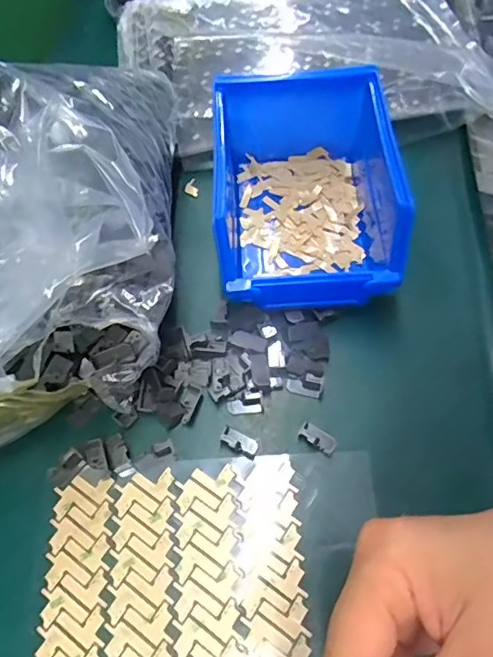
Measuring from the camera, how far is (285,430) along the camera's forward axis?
0.286 m

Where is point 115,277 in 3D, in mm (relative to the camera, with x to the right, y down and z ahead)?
(-66, -26, 252)

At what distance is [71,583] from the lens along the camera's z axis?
25.5 cm

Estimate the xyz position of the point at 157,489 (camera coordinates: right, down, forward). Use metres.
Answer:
(-0.049, 0.089, 0.274)

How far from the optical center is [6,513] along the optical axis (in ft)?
0.905

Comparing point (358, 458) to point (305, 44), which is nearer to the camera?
point (358, 458)

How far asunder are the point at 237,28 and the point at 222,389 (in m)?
0.325

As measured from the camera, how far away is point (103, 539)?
0.865 feet

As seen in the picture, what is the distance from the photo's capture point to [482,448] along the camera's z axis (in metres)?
0.275

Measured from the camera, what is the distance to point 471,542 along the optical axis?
163 millimetres

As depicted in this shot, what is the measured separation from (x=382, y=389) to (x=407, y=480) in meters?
0.053

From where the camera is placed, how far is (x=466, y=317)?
304 mm

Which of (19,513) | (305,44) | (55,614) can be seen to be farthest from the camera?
(305,44)

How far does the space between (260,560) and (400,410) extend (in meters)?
0.114

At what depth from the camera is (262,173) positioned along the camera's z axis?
36.8cm

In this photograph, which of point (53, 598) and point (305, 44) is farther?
point (305, 44)

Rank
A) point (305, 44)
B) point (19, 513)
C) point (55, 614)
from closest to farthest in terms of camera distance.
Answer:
point (55, 614)
point (19, 513)
point (305, 44)

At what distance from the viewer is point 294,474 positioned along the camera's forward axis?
0.901 ft

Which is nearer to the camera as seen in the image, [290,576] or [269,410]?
[290,576]

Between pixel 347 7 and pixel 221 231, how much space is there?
0.954ft

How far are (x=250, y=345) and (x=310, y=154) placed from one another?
16.2 cm

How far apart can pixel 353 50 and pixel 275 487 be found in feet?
1.136

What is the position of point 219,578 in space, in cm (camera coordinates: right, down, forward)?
(-1.4, 12.8, 25.3)
